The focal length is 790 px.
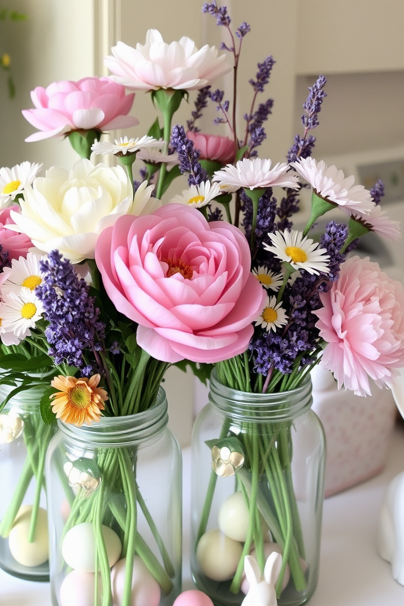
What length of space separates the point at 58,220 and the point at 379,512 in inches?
18.9

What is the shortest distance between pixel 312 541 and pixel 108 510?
20 centimetres

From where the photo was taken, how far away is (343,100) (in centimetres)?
138

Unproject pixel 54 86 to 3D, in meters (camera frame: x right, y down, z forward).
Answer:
(-0.11, -0.17, 0.60)

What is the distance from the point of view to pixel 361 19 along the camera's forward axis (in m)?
1.19

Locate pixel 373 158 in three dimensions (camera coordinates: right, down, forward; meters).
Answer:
(0.26, -0.22, 1.21)

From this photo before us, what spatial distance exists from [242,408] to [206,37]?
0.49m

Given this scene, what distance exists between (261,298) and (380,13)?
33.6 inches

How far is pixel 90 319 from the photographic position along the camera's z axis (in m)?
0.51

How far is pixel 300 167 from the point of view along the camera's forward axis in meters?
0.56

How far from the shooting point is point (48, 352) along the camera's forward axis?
0.53m

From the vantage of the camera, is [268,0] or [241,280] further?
[268,0]

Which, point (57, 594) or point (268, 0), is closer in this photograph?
point (57, 594)

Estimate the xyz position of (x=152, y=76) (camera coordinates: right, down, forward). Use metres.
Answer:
(-0.04, -0.17, 0.58)

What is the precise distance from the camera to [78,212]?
0.51m

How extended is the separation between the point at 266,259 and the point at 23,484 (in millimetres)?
312

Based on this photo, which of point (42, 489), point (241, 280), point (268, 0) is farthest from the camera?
point (268, 0)

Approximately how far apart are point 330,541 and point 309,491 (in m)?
0.16

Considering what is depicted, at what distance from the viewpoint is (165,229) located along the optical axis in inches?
21.1

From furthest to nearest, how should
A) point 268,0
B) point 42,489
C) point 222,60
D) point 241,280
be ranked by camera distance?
point 268,0 → point 42,489 → point 222,60 → point 241,280

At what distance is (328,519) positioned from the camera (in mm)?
859

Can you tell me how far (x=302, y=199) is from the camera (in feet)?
3.64

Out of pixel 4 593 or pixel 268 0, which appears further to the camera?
pixel 268 0
